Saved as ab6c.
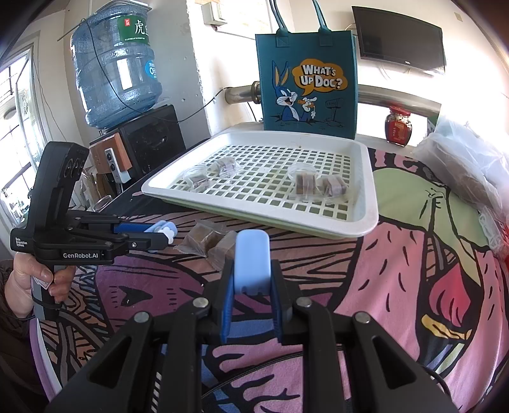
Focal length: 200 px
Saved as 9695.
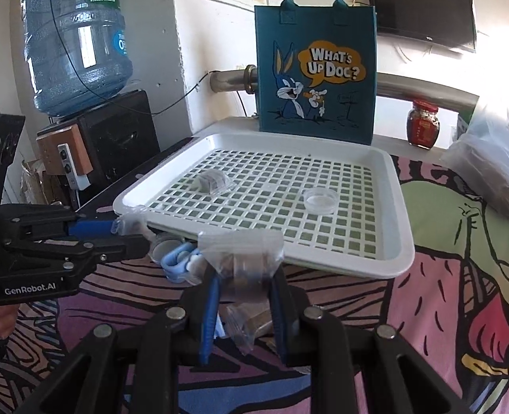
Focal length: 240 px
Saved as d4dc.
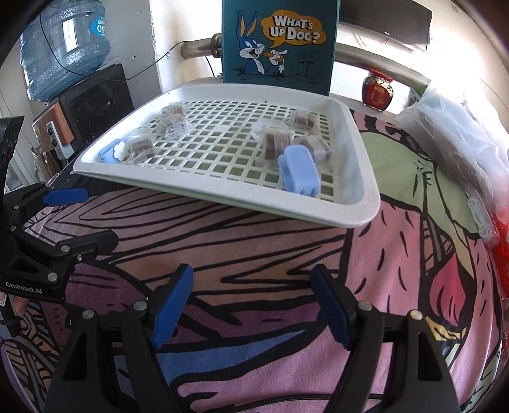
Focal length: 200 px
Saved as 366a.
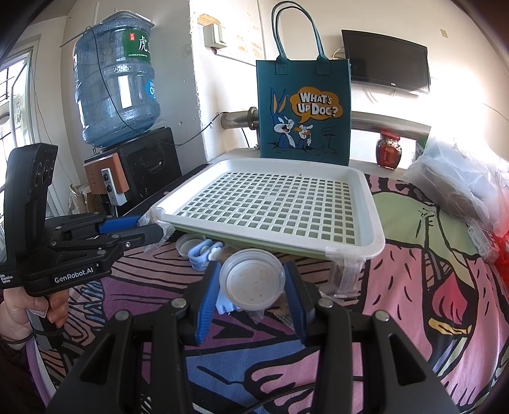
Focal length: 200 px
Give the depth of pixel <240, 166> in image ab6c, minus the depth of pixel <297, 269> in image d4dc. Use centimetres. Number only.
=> 18.1
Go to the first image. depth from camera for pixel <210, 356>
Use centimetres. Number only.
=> 11.4
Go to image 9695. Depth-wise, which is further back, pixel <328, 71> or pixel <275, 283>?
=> pixel <328, 71>
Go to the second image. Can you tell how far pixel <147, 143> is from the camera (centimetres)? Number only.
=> 55.1
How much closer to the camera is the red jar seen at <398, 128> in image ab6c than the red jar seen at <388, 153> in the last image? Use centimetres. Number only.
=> 6.5
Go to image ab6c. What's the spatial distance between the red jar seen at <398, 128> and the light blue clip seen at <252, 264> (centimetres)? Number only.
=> 52.2
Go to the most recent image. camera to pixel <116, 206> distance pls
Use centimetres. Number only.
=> 47.2
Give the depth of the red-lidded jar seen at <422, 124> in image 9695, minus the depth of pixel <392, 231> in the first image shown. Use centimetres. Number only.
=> 23.3
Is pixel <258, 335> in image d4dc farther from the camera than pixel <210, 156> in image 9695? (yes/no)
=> no
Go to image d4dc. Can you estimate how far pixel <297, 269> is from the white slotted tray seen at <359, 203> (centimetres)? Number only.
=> 6.0
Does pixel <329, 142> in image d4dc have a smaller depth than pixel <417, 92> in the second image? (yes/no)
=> yes
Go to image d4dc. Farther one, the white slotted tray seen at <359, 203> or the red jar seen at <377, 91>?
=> red jar
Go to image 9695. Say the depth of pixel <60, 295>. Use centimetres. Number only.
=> 9.7
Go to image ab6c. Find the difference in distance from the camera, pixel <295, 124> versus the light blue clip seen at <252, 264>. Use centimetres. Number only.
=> 37.0
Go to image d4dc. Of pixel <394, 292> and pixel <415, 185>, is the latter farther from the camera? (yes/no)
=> yes
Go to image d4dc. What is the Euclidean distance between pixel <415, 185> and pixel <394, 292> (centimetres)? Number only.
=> 15.4
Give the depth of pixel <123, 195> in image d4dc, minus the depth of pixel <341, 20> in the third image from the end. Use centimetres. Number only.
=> -18.3
